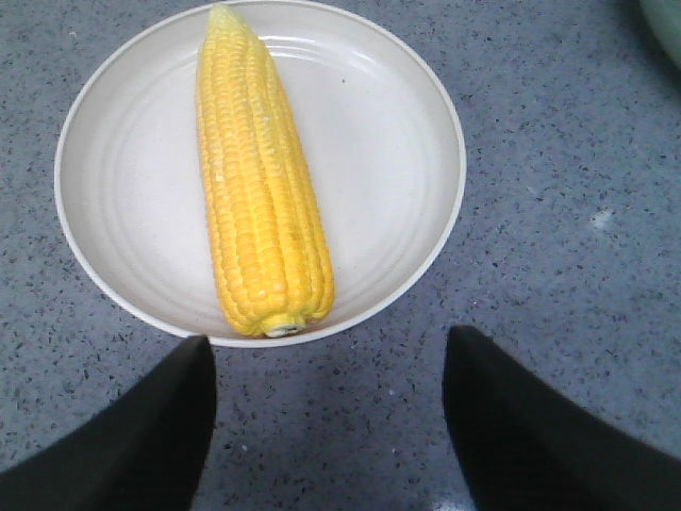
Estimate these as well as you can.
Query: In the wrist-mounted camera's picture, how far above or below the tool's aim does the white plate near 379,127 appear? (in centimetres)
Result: up 2.0
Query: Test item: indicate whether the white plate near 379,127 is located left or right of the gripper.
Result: right
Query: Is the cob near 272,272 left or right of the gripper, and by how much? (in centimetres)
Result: left 2.0
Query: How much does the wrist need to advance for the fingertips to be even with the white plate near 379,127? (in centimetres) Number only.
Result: 18.4
